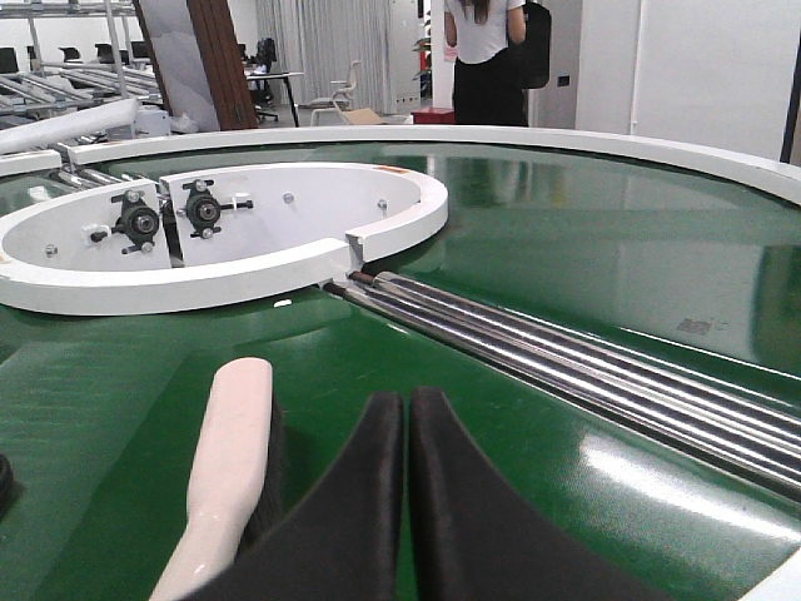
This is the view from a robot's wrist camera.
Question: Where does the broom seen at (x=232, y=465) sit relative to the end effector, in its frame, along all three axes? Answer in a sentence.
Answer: The arm brings its fingertips to the broom seen at (x=232, y=465) by translating the gripper 80 mm left, 123 mm down and 150 mm forward.

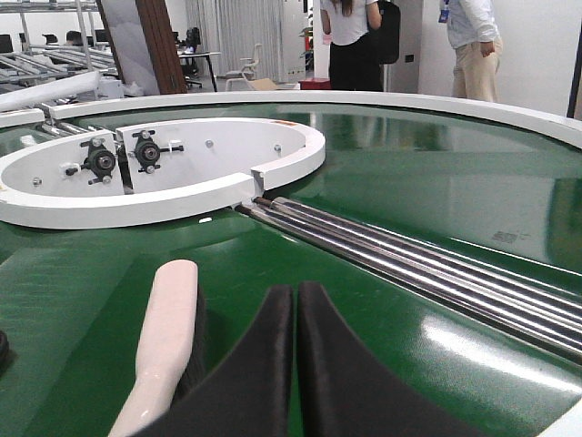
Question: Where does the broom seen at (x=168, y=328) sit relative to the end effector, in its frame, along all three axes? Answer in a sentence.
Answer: The arm brings its fingertips to the broom seen at (x=168, y=328) by translating the gripper 83 mm left, 123 mm down and 162 mm forward.

